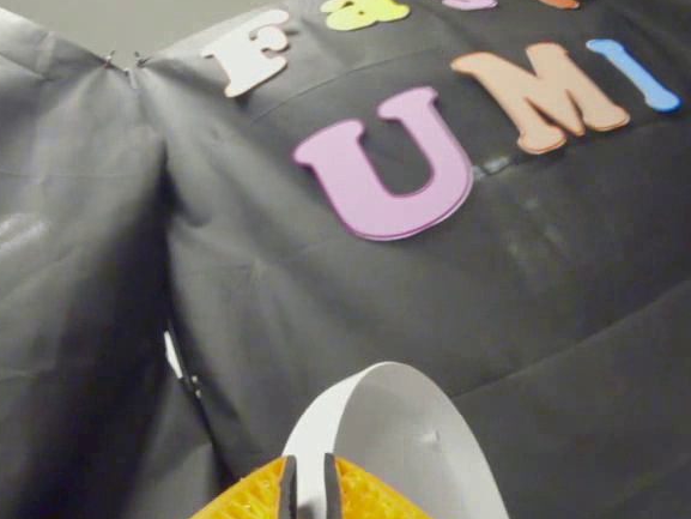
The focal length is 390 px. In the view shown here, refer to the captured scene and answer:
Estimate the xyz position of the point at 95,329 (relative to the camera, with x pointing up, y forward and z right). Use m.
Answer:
(-0.101, 0.455, -0.345)

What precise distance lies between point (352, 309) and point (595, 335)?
1.402 ft

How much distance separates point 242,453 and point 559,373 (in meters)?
0.541

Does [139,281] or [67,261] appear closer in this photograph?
[67,261]

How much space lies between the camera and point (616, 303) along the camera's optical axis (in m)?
0.567

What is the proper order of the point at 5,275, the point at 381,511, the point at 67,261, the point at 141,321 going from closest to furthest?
1. the point at 381,511
2. the point at 5,275
3. the point at 67,261
4. the point at 141,321

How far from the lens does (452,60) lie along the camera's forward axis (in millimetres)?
720

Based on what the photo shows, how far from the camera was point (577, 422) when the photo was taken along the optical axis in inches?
20.41

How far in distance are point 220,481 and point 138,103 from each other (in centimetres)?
94.7

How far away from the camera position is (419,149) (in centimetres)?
68.2

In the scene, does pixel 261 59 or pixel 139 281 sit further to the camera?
pixel 261 59

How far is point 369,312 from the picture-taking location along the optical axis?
0.632 metres

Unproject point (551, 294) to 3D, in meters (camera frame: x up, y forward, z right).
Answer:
(-0.056, 0.593, 0.347)

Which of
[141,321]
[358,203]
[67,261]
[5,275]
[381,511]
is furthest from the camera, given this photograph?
[358,203]

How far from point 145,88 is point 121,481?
0.981 meters

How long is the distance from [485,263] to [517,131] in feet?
1.010

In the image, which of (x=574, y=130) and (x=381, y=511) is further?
(x=574, y=130)

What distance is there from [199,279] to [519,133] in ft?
2.185

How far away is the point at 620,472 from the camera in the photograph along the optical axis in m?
0.459

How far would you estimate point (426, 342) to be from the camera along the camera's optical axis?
0.606m

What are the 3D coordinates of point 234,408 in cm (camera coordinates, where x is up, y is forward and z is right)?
(-26.9, 56.4, -17.6)

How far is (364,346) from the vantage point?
61.8 centimetres

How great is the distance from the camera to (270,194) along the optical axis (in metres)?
0.710
